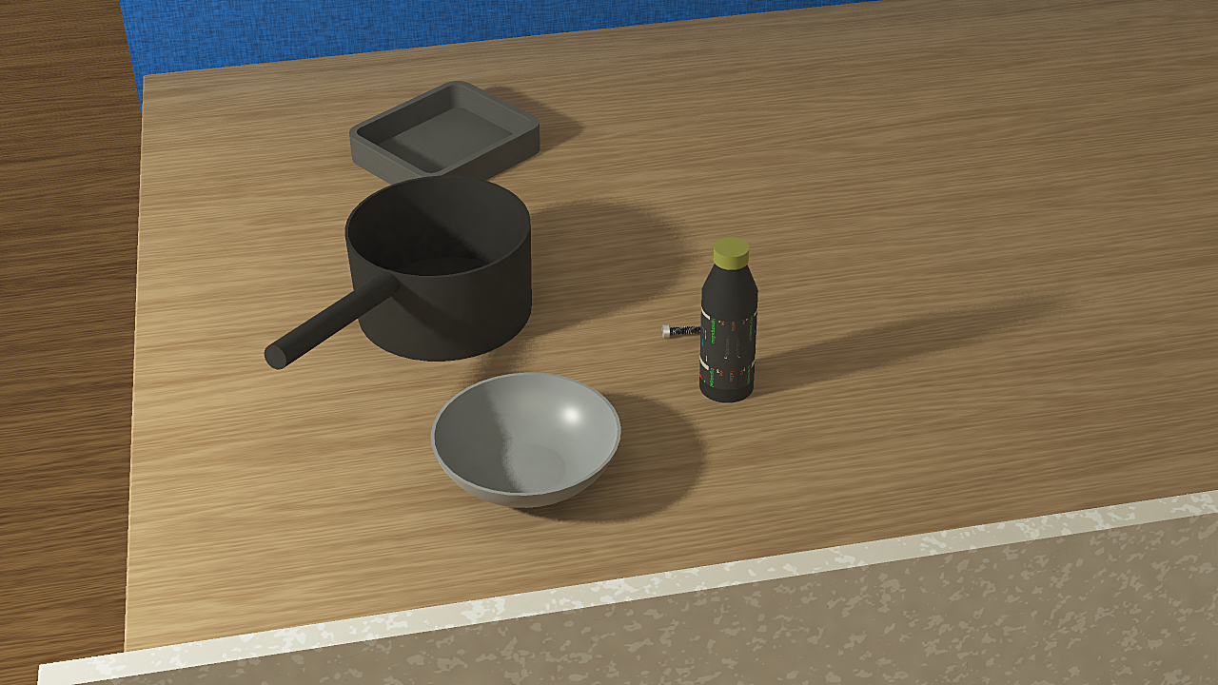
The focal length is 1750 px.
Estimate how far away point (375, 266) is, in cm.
155.0
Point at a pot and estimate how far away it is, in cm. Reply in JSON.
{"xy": [429, 244], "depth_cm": 170.9}
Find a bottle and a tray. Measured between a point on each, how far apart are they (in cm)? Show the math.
Bottle: pixel (728, 324), depth ≈ 149.0 cm
Tray: pixel (445, 136), depth ≈ 190.8 cm
Offset in the image plane ≈ 35.0 cm
Depth offset = 190.8 - 149.0 = 41.8 cm
Total distance = √(offset in the image plane² + depth offset²) = √(35.0² + 41.8²) = 54.5 cm
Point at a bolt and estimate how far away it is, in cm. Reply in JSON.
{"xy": [678, 330], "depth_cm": 161.4}
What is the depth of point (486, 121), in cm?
193.4
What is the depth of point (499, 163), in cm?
184.5
